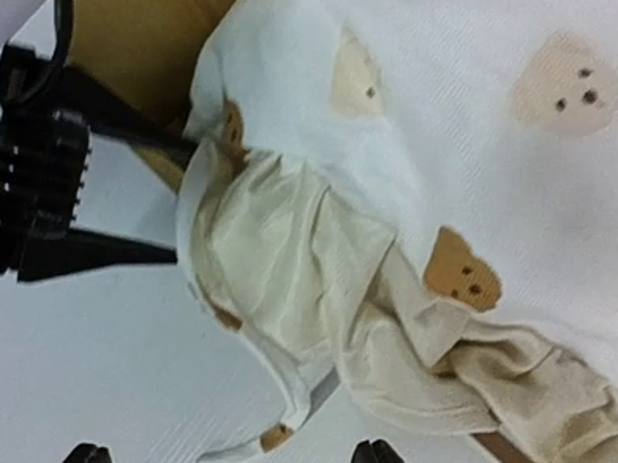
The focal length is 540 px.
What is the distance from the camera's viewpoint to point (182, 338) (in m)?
0.36

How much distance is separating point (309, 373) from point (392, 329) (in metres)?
0.07

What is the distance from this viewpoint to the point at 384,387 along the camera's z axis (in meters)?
0.21

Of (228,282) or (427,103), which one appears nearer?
(427,103)

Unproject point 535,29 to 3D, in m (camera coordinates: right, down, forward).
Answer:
(0.076, -0.065, 0.161)

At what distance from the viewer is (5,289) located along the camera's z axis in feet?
1.33

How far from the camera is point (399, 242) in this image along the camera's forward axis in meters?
0.22

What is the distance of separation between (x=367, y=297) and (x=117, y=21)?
18.3 cm

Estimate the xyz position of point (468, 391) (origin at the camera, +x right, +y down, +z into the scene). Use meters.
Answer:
(0.063, 0.062, 0.200)

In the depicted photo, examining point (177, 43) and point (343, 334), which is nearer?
point (343, 334)

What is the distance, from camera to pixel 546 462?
0.608 feet

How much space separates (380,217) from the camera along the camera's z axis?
22.5 centimetres

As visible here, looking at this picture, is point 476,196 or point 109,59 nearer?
point 476,196

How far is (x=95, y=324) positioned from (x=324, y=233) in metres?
0.23

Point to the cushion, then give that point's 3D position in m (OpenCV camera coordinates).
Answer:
(531,51), at (0.073, -0.056, 0.160)

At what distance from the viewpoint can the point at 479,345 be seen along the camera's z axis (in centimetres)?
20.4

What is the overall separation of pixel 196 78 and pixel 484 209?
0.16 meters

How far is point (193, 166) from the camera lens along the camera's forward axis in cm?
24.9
